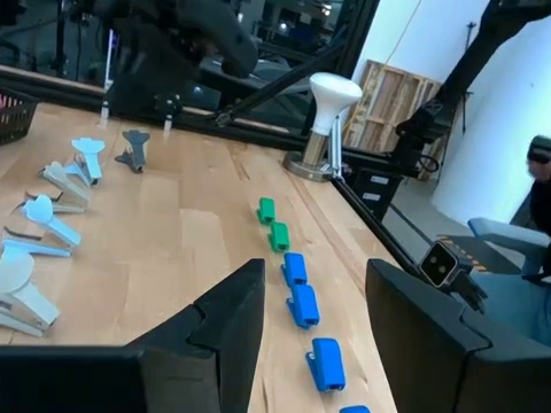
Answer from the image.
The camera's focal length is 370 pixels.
* **camera range to the surface at (395,101):** 3.696 metres
* **the surface at (91,279) distance from viewpoint:** 0.318 metres
* **the surface at (323,365)/the surface at (320,109) closer to camera:** The surface at (323,365)
* **the surface at (414,43) camera range:** 3.374 metres
